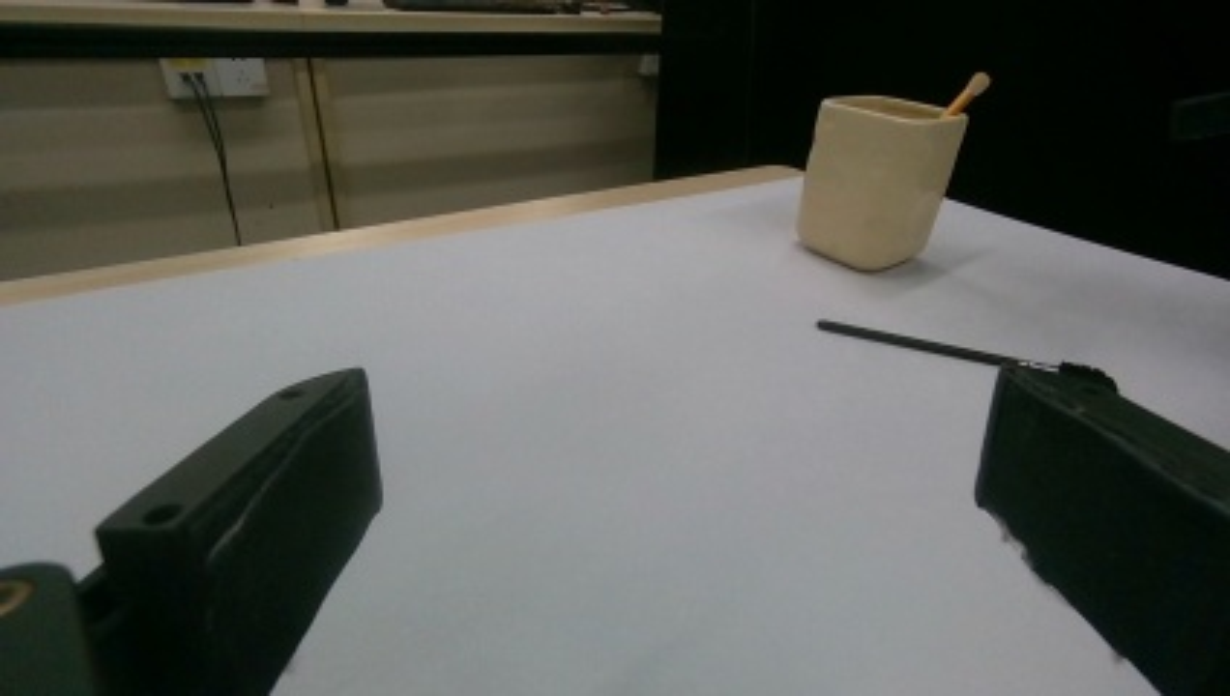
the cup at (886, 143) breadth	98 millimetres
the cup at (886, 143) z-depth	419 millimetres
